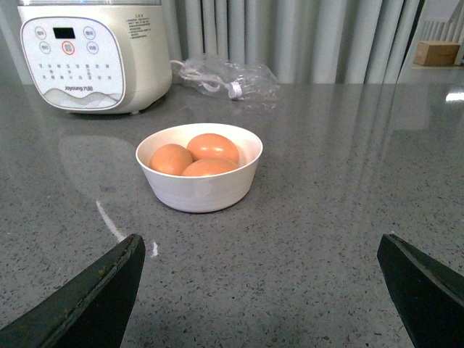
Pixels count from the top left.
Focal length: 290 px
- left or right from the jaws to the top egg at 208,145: left
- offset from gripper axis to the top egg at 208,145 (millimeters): left by 33, then down by 49
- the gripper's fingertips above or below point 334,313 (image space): above
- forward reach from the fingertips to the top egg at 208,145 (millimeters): 194
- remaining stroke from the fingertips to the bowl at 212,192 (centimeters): 12.2
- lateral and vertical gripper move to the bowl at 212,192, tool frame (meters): left by 0.025, then down by 0.059
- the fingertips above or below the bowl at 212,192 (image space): below
